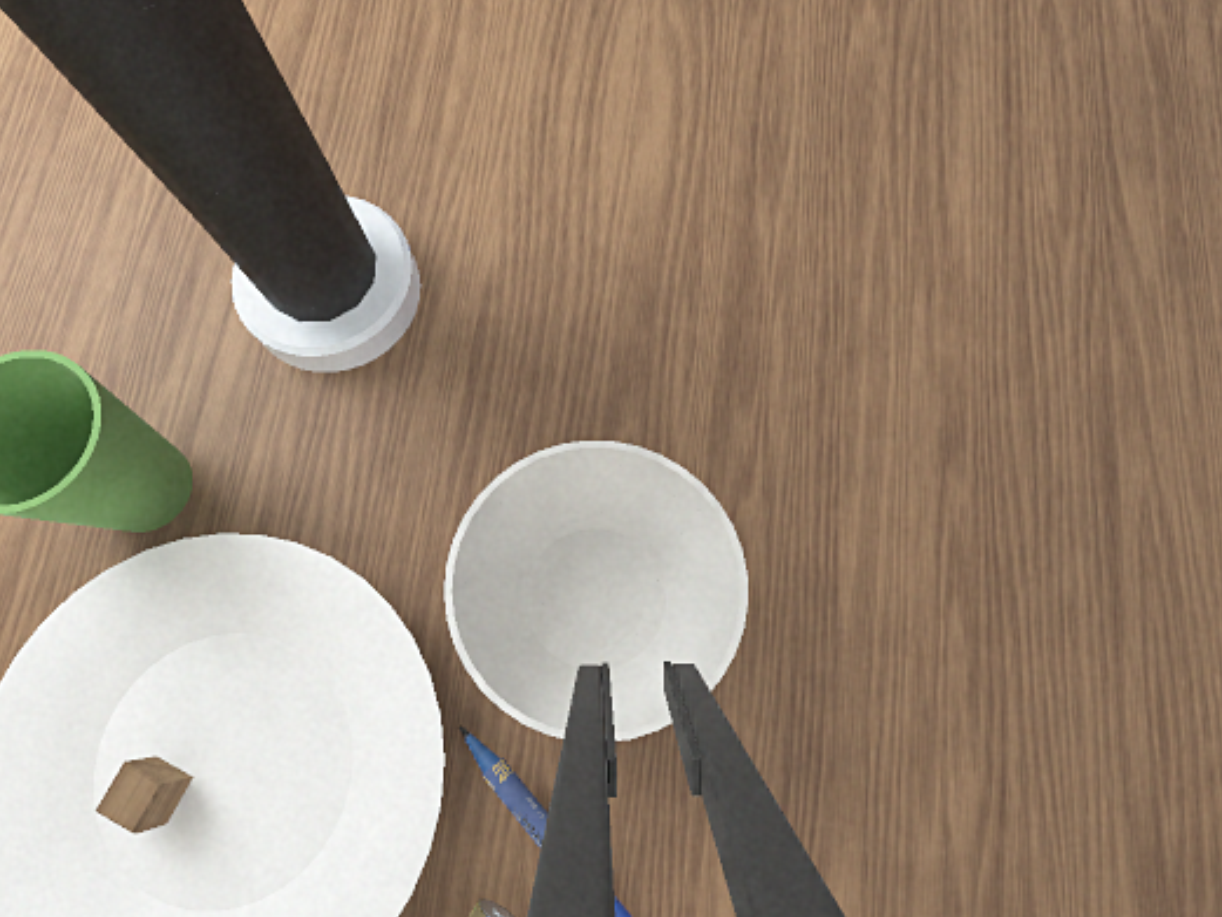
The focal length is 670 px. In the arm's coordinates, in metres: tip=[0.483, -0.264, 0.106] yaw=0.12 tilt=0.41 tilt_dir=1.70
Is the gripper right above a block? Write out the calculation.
Block: at (144, 793)
Spot straight below the gripper: (617, 678)
Gap right in the image ≈ -0.191 m
Gap up in the image ≈ -0.043 m
Image right, in the arm's axes = (cos(yaw), sin(yaw)) = (cos(0.12), sin(0.12)) = (0.993, 0.120)
Image up, in the arm's axes = (-sin(yaw), cos(yaw)) = (-0.120, 0.993)
Move = gap right * image right + gap up * image up = -0.191 * (0.993, 0.120) + (-0.043) * (-0.120, 0.993) = (-0.185, -0.066) m
Goal = tip + move = (0.483, -0.264) + (-0.185, -0.066) = (0.298, -0.330) m
Distance to move = sqrt((-0.185)^2 + (-0.066)^2) = 0.196 m
Lined up (within 0.02 m)? 0.196 >= 0.02, so no
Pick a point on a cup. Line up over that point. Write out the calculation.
Cup: at (38, 442)
Spot straight below the gripper: (617, 678)
Gap right in the image ≈ -0.249 m
Gap up in the image ≈ 0.102 m
Image right, in the arm's axes = (cos(yaw), sin(yaw)) = (cos(0.12), sin(0.12)) = (0.993, 0.120)
Image up, in the arm's axes = (-sin(yaw), cos(yaw)) = (-0.120, 0.993)
Move = gap right * image right + gap up * image up = -0.249 * (0.993, 0.120) + 0.102 * (-0.120, 0.993) = (-0.259, 0.071) m
Goal = tip + move = (0.483, -0.264) + (-0.259, 0.071) = (0.224, -0.193) m
Distance to move = sqrt((-0.259)^2 + 0.071^2) = 0.269 m
Lined up before the move (within 0.02 m)? 0.269 >= 0.02, so no
